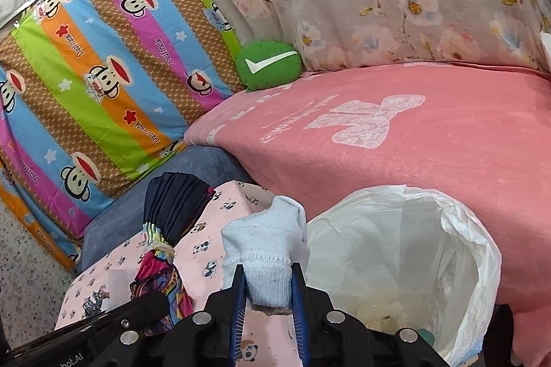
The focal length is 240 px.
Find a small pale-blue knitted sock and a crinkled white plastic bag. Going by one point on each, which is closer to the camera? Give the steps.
Small pale-blue knitted sock: pixel (267, 239), depth ≈ 11.6 cm
Crinkled white plastic bag: pixel (468, 247), depth ≈ 20.2 cm
Depths: 11.6 < 20.2
Answer: small pale-blue knitted sock
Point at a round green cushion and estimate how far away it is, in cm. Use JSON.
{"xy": [269, 64], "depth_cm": 107.8}
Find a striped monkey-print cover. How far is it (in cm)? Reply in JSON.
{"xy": [92, 80], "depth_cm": 70.9}
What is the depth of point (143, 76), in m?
0.855
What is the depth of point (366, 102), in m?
0.516
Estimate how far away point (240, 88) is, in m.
1.212
